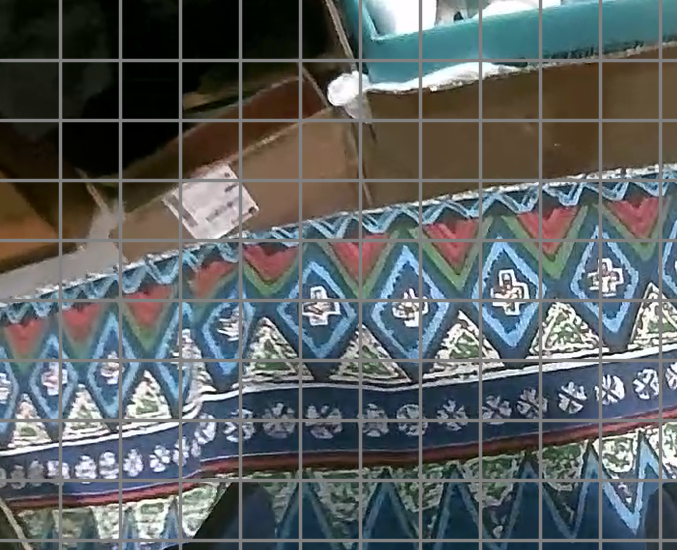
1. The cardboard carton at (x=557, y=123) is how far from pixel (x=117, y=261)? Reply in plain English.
Close to 23.8 inches.
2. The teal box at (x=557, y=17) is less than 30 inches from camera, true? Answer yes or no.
Yes.
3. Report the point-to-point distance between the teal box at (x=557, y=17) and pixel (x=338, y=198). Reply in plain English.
Estimated: 13.5 inches.
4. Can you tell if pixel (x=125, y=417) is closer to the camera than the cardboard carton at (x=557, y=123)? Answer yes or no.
Yes.
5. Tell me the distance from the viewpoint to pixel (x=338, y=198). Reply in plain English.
Pixel (x=338, y=198) sits about 25.0 inches away.
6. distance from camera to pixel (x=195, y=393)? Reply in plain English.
Roughly 8.2 inches.
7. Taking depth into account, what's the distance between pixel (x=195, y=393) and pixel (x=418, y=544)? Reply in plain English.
Around 3.7 inches, point to point.
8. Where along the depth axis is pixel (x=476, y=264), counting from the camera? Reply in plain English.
Around 8.3 inches.
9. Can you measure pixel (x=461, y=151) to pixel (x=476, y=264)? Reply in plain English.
Around 9.2 inches, point to point.
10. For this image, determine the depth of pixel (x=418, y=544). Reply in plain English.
The camera is 6.7 inches from pixel (x=418, y=544).
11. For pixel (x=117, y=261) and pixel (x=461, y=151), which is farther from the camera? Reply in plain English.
I think pixel (x=117, y=261).
